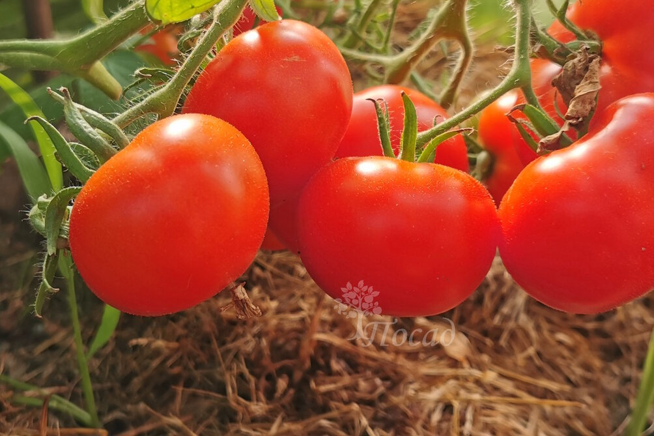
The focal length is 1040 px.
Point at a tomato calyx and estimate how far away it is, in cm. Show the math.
Pixel: (409, 133)
Edge pixels: (367, 100), (436, 148)
Size in pixels = sqrt((436 - 367)^2 + (148 - 100)^2) = 84 px
True size: about 2.6 cm
Distance from the camera = focal length * true size / size in pixels = 1040 * 2.6 / 84 = 32.2 cm
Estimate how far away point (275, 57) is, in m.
0.31
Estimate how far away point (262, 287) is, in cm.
45.6
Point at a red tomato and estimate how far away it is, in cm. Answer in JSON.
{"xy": [615, 206], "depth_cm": 29.7}
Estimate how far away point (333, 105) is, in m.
0.31
